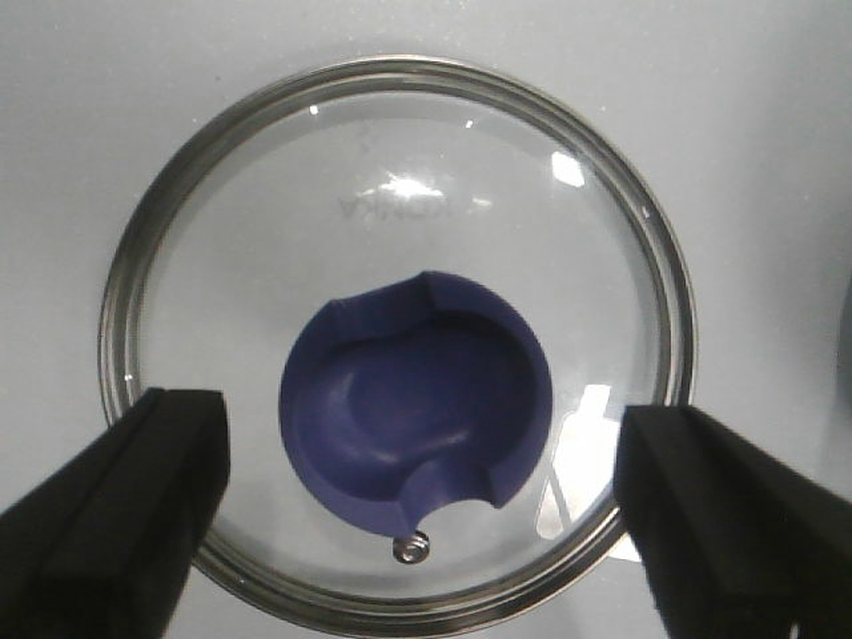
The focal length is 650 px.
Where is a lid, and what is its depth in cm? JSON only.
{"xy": [360, 176], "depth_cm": 20.0}
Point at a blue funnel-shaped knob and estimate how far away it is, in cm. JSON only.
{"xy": [418, 396], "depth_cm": 15.4}
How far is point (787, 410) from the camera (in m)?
0.215
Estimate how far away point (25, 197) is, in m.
0.194
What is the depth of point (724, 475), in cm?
8.9
